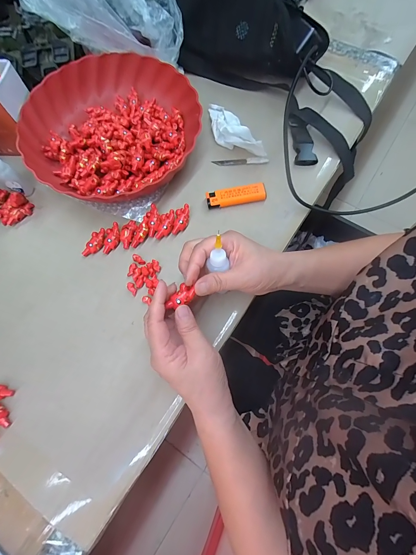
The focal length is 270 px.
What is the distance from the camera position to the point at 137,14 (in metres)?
0.38

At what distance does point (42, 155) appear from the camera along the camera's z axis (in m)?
0.39

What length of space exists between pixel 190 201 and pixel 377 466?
330 mm

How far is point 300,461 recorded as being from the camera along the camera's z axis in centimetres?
20.7

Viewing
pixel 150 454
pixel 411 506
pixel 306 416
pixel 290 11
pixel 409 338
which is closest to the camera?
pixel 411 506

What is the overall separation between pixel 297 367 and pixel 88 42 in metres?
0.51

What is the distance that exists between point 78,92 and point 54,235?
235 mm

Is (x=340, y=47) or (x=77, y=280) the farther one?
(x=340, y=47)

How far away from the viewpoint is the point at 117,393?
30.3 cm

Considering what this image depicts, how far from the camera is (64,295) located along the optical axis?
343 mm

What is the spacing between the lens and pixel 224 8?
1.296 ft

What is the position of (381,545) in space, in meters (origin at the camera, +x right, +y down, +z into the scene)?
(0.093, 0.142, 0.143)

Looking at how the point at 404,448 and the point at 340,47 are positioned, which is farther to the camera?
the point at 340,47

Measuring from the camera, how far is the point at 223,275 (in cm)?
27.4

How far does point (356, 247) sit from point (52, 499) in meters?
0.44

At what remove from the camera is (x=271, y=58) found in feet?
1.32

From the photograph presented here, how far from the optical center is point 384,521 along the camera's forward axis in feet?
0.48

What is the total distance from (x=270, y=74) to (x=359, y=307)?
40.3 centimetres

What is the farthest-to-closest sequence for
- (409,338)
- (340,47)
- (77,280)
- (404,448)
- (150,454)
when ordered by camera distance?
(340,47), (77,280), (150,454), (409,338), (404,448)

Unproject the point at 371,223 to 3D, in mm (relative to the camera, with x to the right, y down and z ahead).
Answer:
(791, -259, 1297)

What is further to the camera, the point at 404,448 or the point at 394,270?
the point at 394,270

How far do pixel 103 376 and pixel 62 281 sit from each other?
0.14 meters

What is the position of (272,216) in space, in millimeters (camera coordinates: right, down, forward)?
(89, -85, 372)
